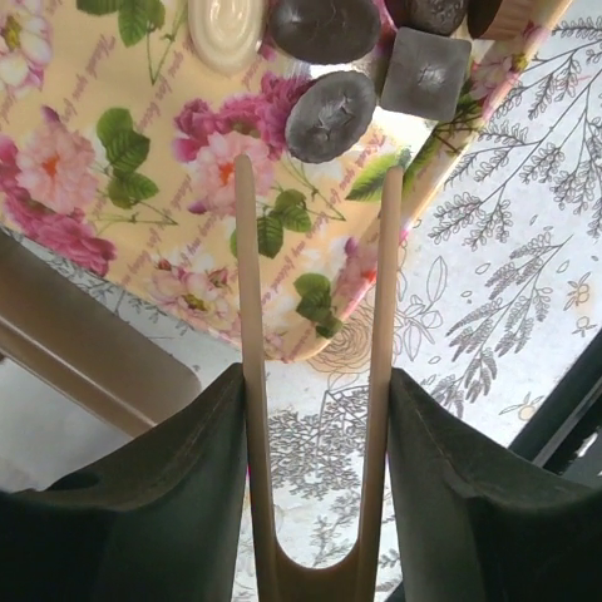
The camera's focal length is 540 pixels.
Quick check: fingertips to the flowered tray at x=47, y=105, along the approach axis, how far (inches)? About 3.9 inches
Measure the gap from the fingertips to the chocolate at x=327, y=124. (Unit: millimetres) About 91 millimetres
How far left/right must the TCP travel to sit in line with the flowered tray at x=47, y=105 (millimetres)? Left 100 millimetres
